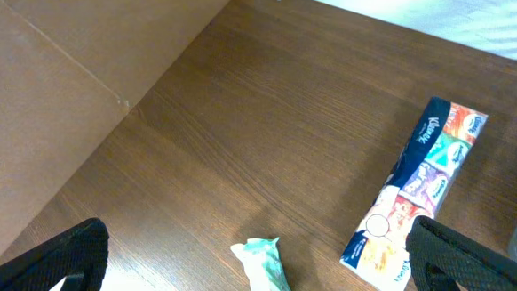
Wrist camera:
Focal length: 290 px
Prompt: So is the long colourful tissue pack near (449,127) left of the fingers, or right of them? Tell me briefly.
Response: Should be right.

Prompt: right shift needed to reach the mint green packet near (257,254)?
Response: no

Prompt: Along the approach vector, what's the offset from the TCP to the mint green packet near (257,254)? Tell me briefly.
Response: Looks like 19.6 centimeters.

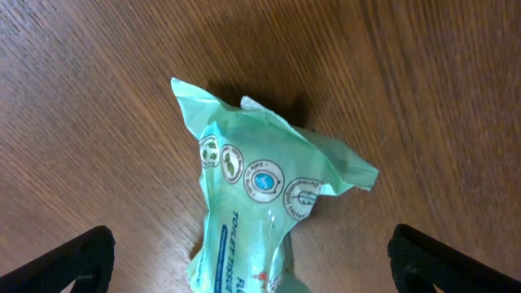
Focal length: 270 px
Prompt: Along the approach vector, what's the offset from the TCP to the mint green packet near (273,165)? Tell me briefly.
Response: Looks like 0.7 centimeters.

